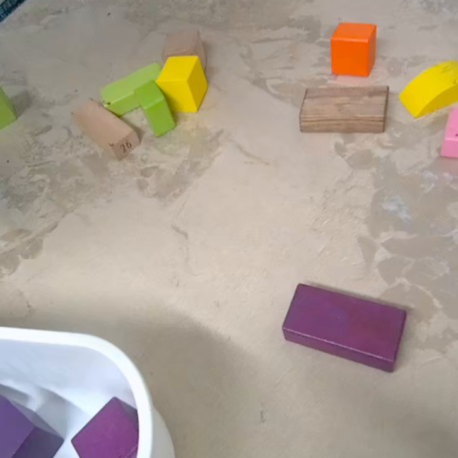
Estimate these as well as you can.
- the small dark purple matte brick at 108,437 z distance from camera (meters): 0.208
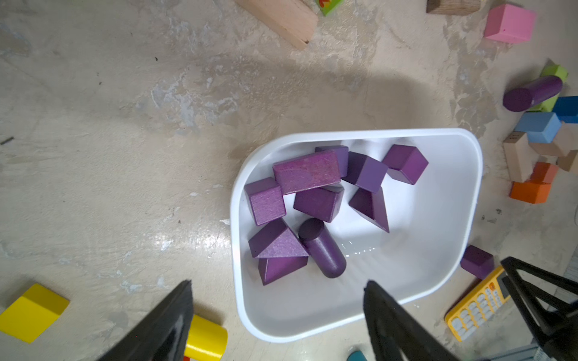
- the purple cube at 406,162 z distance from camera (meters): 0.208
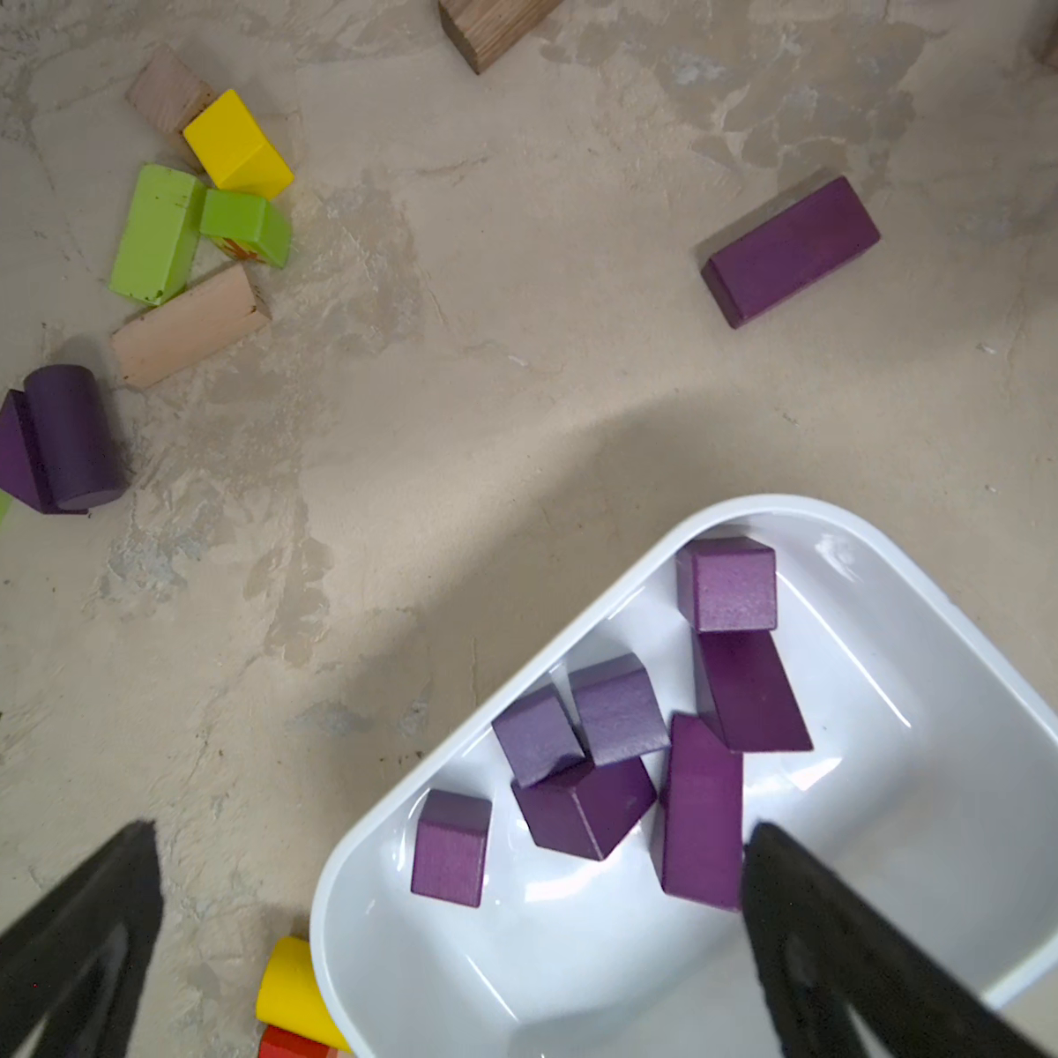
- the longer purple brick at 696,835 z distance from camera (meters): 0.232
